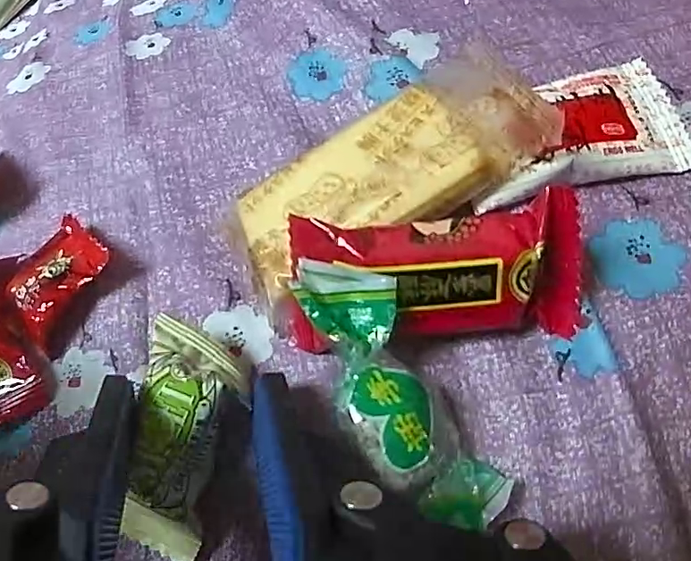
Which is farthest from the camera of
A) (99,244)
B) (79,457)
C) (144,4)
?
(144,4)

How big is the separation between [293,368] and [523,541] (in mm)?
75

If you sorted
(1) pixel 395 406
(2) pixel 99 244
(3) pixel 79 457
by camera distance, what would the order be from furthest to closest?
(2) pixel 99 244
(1) pixel 395 406
(3) pixel 79 457

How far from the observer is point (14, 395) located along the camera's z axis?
13.7 centimetres

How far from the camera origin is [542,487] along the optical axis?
0.108 m

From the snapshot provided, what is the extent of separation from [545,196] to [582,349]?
36mm

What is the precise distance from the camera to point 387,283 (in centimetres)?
11.3

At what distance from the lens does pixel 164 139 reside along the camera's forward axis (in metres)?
0.182

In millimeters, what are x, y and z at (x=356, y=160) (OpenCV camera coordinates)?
(3, -31, 141)

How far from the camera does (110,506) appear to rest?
3.04 inches

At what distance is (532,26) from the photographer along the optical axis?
6.75 inches

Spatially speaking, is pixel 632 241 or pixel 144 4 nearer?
pixel 632 241

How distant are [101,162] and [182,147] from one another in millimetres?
35

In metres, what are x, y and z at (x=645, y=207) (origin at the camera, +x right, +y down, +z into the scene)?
(0.083, -0.017, 0.132)

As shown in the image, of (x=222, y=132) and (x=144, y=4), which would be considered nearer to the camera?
(x=222, y=132)

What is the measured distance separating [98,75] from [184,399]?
6.70 inches

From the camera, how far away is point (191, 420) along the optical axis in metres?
0.110

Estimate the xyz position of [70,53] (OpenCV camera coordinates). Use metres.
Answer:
(-0.130, -0.114, 0.228)

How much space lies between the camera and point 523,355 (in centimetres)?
12.2

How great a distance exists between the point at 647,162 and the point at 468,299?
2.78 inches

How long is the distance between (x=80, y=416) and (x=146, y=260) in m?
0.052

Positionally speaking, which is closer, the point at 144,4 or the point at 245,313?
the point at 245,313

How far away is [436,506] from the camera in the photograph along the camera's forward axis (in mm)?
103
